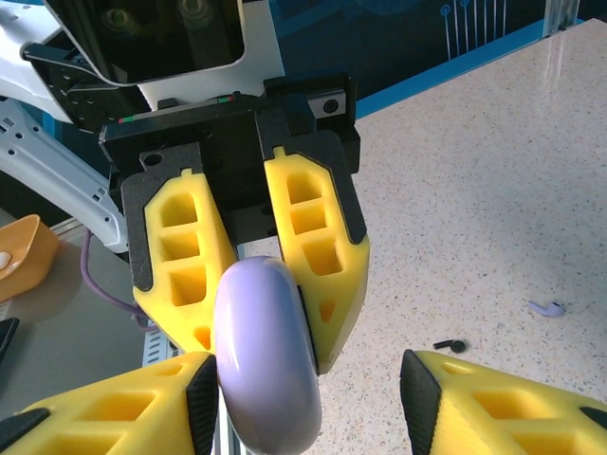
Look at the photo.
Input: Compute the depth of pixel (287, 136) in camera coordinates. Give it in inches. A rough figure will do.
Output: Approx. 5 in
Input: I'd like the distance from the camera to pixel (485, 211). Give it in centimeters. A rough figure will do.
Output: Approx. 48 cm
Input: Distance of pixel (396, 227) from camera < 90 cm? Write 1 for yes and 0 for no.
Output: 1
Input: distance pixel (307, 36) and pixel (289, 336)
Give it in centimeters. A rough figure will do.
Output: Approx. 68 cm
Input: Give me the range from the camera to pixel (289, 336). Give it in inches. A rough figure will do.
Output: Approx. 3 in
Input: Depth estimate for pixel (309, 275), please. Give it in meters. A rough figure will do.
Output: Approx. 0.10 m
